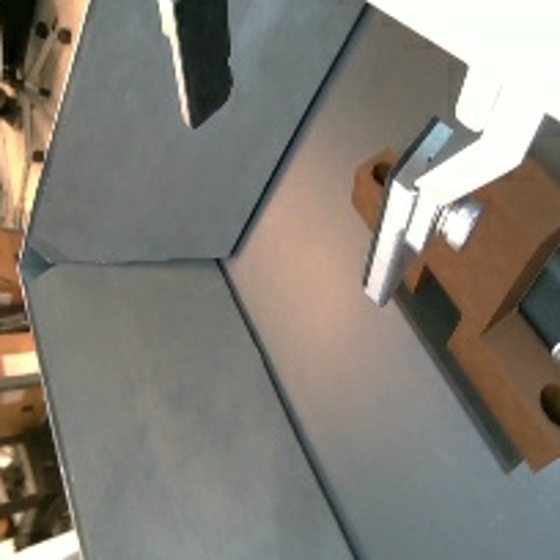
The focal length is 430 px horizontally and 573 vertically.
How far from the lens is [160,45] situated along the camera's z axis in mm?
386

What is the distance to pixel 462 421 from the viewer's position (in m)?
0.311

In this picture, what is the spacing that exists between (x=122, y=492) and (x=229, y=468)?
0.327ft

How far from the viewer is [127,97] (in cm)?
40.8

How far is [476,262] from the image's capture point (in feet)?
0.778

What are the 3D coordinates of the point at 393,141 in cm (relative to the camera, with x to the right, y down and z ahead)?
(9.1, -8.4, 34.5)

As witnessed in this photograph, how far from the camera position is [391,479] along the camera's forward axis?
34.5 centimetres

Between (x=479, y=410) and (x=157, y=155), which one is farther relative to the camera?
(x=157, y=155)

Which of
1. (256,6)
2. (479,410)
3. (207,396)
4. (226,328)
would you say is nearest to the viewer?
(479,410)

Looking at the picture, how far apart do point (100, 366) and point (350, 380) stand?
255 millimetres

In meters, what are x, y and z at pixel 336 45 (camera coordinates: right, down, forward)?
(0.048, -0.152, 0.368)

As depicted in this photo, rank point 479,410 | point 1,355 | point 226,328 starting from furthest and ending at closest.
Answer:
point 1,355, point 226,328, point 479,410

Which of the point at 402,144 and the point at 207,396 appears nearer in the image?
the point at 402,144

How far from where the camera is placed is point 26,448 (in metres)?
2.201

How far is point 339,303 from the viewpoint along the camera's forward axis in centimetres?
37.8

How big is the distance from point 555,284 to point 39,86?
2889mm

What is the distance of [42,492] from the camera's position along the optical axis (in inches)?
83.39

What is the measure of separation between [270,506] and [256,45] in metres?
0.306

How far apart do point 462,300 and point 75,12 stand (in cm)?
249.6

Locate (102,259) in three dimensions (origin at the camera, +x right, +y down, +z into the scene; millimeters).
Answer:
(-202, -18, 479)

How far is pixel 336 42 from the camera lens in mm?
368
